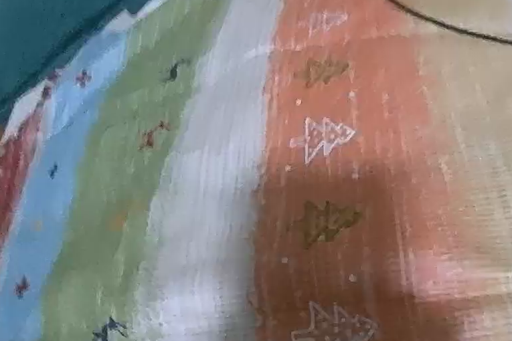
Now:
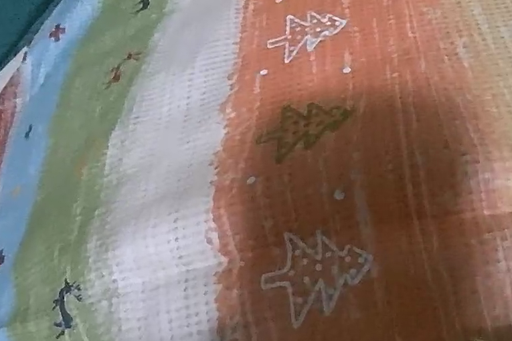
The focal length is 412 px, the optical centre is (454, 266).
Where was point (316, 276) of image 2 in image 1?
[334, 336]
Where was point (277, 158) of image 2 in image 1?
[303, 244]
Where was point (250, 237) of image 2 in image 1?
[282, 303]
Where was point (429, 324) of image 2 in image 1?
out of view
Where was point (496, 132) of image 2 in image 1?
[467, 237]
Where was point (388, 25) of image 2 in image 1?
[388, 140]
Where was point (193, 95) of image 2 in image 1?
[227, 177]
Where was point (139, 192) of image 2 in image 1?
[181, 254]
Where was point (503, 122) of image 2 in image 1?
[472, 229]
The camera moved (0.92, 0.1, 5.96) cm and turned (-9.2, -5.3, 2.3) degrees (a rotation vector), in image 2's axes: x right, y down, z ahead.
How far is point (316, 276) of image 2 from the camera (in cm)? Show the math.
Same point in image 1: (334, 336)
Lens distortion: too large to triangulate
Depth ~ 13.9 cm
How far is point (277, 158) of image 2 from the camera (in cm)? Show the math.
Same point in image 1: (303, 244)
Lens distortion: too large to triangulate
Depth ~ 15.1 cm
